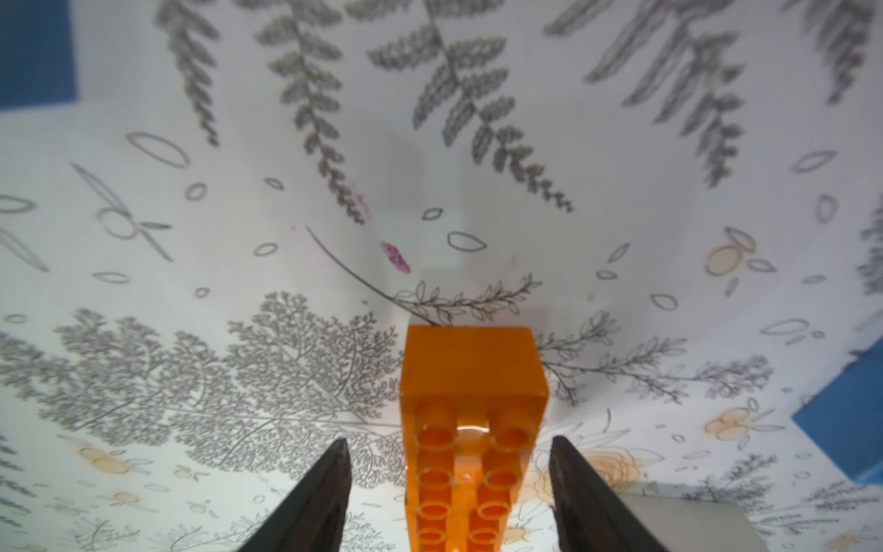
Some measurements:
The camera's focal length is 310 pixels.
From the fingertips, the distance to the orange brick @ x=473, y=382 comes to 1.7 inches.
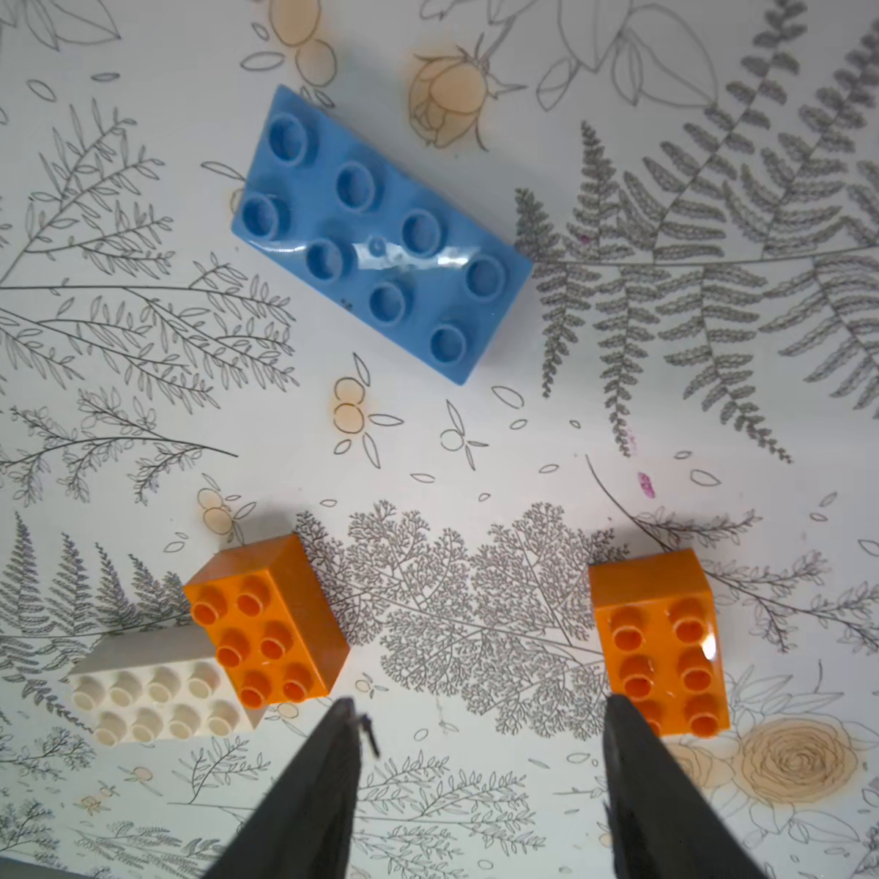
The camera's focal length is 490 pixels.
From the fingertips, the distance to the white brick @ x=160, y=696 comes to 5.3 inches.
